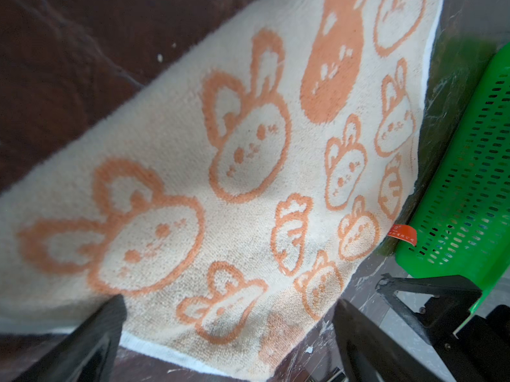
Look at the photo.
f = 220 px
If the robot grabbed at the view's centre and missed the green basket at pixel [473, 221], which way should the next attempt move, left or right?
A. right B. left
A
For someone looking through this camera's viewfinder, is the green basket at pixel [473, 221] on their left or right?
A. right B. left
A
